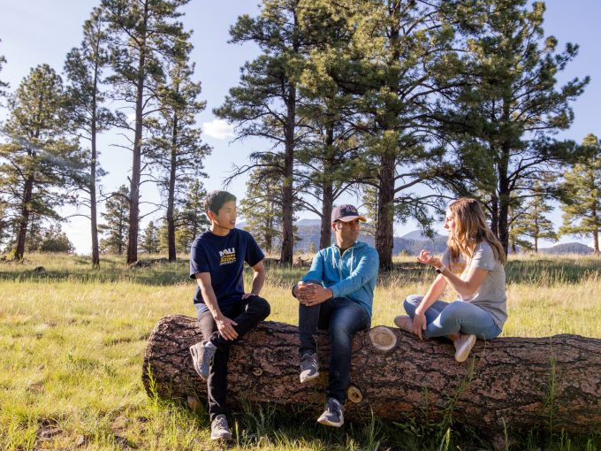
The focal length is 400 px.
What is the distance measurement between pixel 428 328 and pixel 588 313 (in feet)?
16.1

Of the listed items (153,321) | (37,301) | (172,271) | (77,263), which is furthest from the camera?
(77,263)

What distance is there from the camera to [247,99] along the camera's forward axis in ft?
59.6

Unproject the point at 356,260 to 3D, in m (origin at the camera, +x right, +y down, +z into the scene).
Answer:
(0.54, 0.33, 3.81)

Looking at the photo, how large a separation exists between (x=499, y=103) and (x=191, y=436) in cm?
1902

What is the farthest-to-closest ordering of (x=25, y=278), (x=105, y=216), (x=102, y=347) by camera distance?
(x=105, y=216), (x=25, y=278), (x=102, y=347)

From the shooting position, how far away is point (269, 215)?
33.0m

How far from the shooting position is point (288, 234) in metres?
19.6

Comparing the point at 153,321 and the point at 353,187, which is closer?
the point at 153,321

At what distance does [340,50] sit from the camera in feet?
49.3

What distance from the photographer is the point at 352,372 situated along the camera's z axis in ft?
11.2

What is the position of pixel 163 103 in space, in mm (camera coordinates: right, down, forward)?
(-6848, -6136, 20214)

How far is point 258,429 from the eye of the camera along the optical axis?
10.8ft

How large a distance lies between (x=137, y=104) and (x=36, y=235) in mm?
32297

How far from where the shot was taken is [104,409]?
3626 millimetres

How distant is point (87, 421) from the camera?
335 centimetres

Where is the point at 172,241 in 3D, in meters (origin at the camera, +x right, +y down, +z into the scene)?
(-7.99, 1.03, 25.15)

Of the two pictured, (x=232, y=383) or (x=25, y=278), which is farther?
(x=25, y=278)

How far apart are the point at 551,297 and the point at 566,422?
5.73m

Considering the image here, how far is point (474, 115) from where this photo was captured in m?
14.2

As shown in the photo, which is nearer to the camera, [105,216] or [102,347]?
[102,347]

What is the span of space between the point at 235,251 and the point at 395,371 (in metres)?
1.90

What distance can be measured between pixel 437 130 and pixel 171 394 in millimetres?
13589
